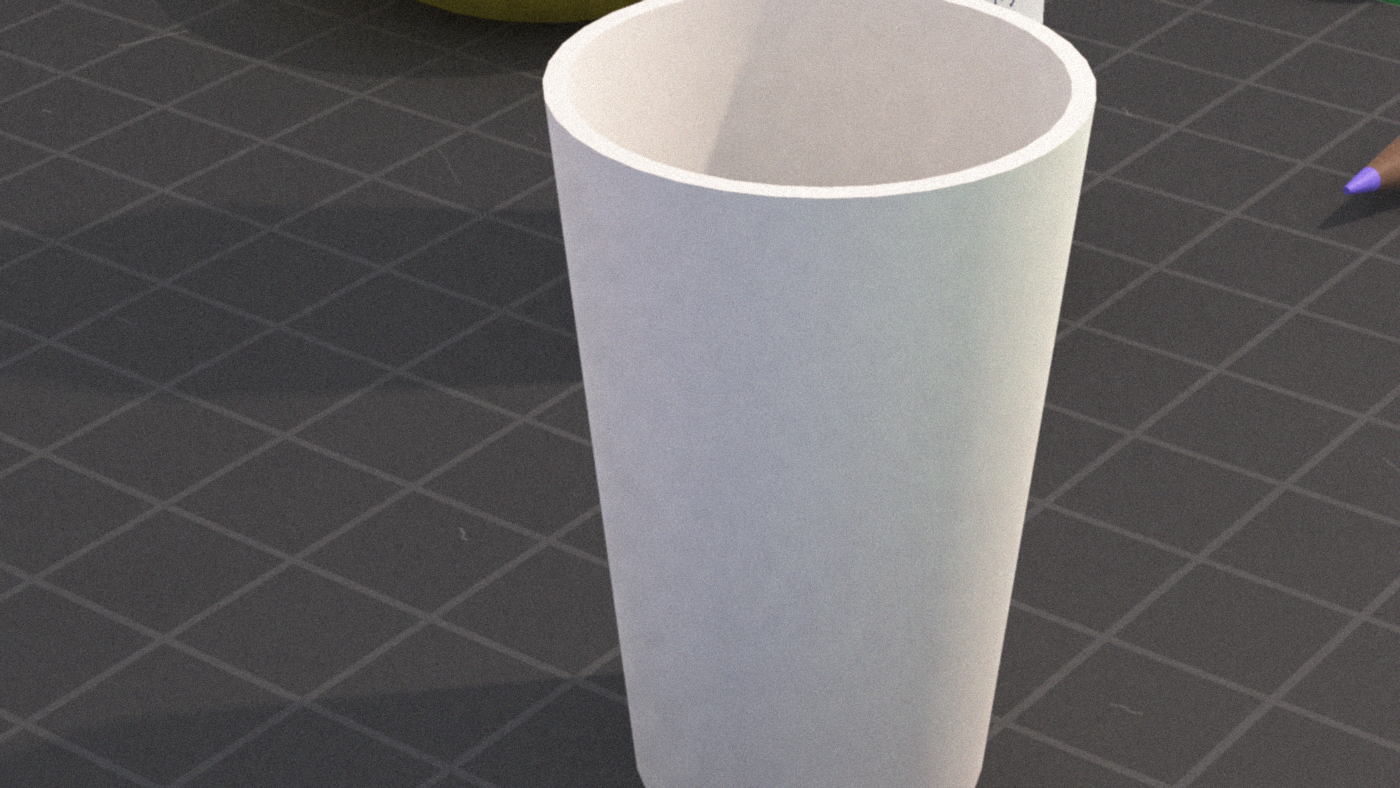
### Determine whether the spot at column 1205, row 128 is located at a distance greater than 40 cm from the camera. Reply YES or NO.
YES

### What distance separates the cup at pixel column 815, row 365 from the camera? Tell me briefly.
I'd estimate 41.3 cm.

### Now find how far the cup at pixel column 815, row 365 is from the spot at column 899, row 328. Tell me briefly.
Around 1.1 cm, point to point.

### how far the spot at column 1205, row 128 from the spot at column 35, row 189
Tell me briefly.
Best guess: 23.1 cm.

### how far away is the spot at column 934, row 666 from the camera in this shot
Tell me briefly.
44.6 cm, roughly.

